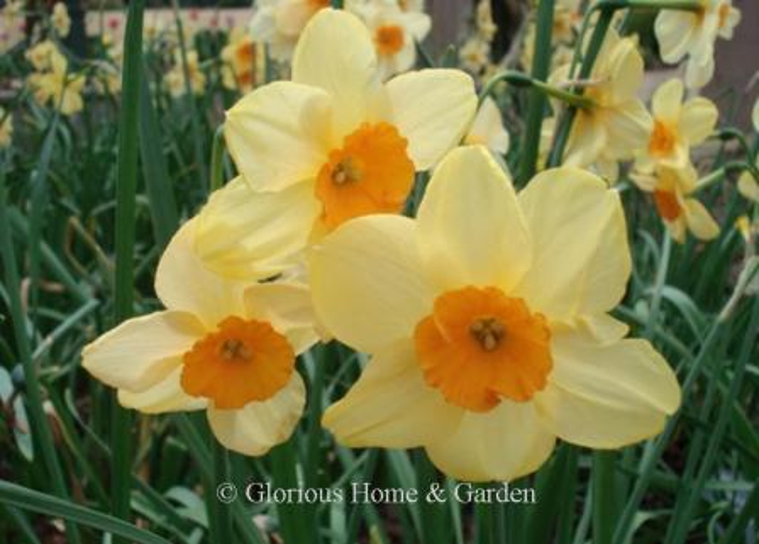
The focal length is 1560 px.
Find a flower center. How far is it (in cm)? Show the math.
Position in the image: (483, 348)
Edge pixels: (415, 331), (551, 365)
Apparent span = √((551 - 415)² + (365 - 331)²) = 140 px
Actual span ≈ 2.7 cm
Depth = focal length × actual span / apparent span = 1560 × 2.7 / 140 = 30.1 cm
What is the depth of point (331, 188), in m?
0.317
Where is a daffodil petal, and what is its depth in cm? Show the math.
Position in the image: (575, 244)
Edge pixels: (568, 168), (580, 314)
Apparent span = √((580 - 568)² + (314 - 168)²) = 146 px
Actual span ≈ 2.8 cm
Depth = focal length × actual span / apparent span = 1560 × 2.8 / 146 = 29.9 cm
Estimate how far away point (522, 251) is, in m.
0.299
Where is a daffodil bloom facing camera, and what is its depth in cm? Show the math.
Position in the image: (490, 322)
Edge pixels: (310, 272), (673, 377)
Apparent span = √((673 - 310)² + (377 - 272)²) = 378 px
Actual span ≈ 7.3 cm
Depth = focal length × actual span / apparent span = 1560 × 7.3 / 378 = 30.1 cm
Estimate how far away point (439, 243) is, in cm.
29.9
